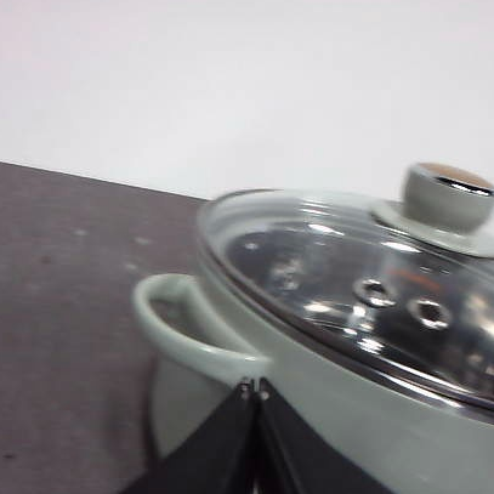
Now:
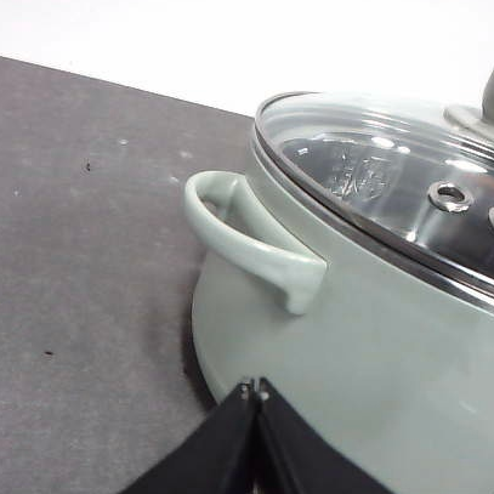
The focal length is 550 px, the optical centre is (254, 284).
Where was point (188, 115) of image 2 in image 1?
[144, 202]
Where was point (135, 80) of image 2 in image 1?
[91, 171]
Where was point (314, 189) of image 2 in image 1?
[254, 292]
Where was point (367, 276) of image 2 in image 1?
[309, 370]
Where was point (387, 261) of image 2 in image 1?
[326, 357]
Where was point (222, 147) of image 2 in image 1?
[178, 231]
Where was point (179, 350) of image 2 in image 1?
[140, 442]
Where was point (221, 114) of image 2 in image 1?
[176, 199]
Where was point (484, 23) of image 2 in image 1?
[414, 107]
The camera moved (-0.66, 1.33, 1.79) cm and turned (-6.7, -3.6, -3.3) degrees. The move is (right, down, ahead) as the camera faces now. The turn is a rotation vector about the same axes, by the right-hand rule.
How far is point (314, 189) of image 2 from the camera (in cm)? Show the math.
Match in image 1: (254, 292)
Lens distortion: small
Corrected for the turn = (254, 292) rotated by (6.7, 3.6, 3.3) degrees = (290, 228)
Disparity in y = 228 - 189 = 39 px
Pixels from centre = 228 - 284 = -56 px
Depth = (focal length * move down - pixels from centre * move ahead) / disparity = (550 * 1.33 - (-56) * 1.79) / 39 = (731.5 - (-100.24)) / 39 = 831.74 / 39 = 21.3 cm
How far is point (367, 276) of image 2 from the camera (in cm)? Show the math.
Match in image 1: (309, 370)
Lens distortion: small
Corrected for the turn = (309, 370) rotated by (6.7, 3.6, 3.3) degrees = (340, 309)
Disparity in y = 309 - 276 = 33 px
Pixels from centre = 309 - 284 = 25 px
Depth = (focal length * move down - pixels from centre * move ahead) / disparity = (550 * 1.33 - 25 * 1.79) / 33 = (731.5 - 44.75) / 33 = 686.75 / 33 = 20.8 cm
